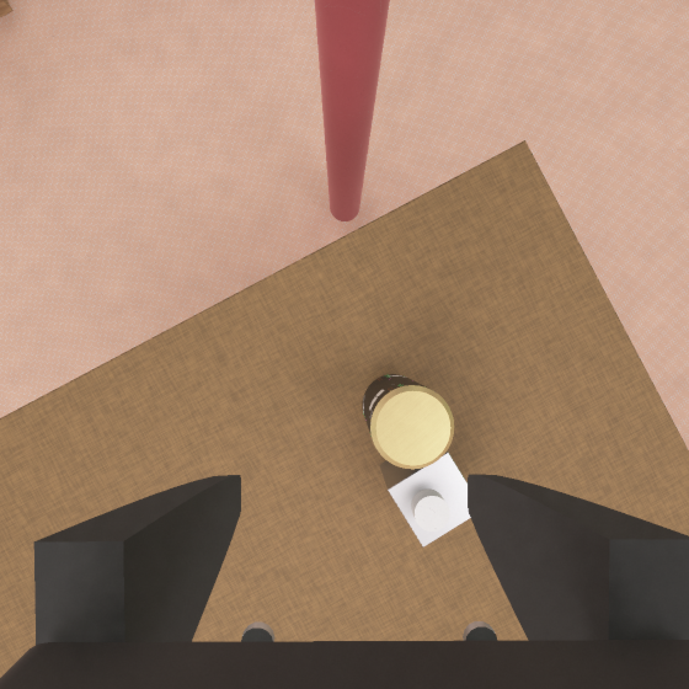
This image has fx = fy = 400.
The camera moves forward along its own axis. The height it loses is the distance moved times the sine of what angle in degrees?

89

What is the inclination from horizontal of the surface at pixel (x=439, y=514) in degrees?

0

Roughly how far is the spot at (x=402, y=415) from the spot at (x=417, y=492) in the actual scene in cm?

9.4

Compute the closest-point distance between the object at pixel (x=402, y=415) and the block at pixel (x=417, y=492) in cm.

1.5

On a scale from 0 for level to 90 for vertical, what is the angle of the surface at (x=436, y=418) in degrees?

0

